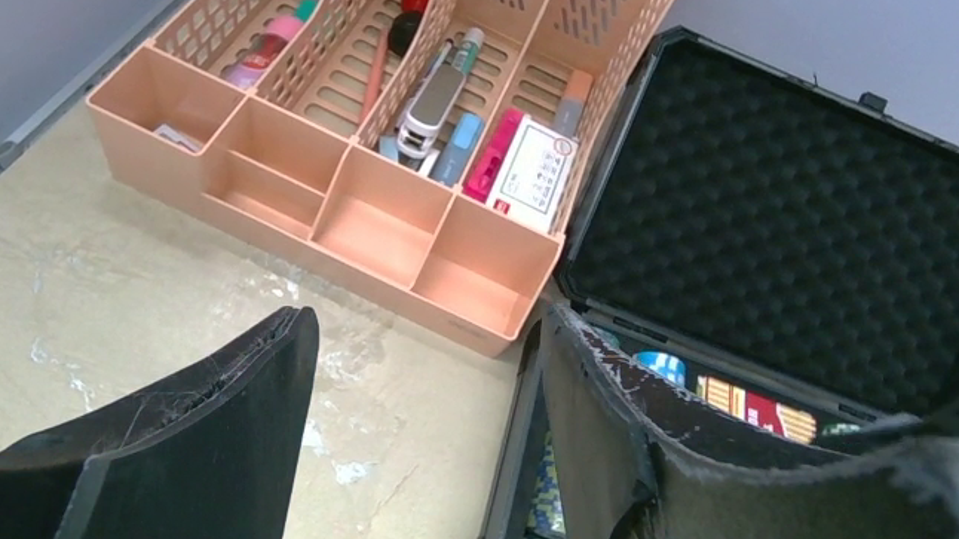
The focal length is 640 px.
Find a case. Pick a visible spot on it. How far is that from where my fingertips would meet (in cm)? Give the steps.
Where the fingertips would meet: at (427, 320), depth ~ 14.8 cm
Case: at (803, 250), depth ~ 48.7 cm
Ahead = object depth - fingertip depth = 48.7 - 14.8 = 33.9 cm
Right of the fingertips ~ 27.1 cm
Down from the fingertips ~ 0.4 cm
Total distance = sqrt(ahead**2 + right**2 + down**2) = sqrt(33.9**2 + 27.1**2 + 0.4**2) = 43.4 cm
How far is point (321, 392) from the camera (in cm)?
43.9
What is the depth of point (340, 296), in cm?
47.9
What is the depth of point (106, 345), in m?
0.419
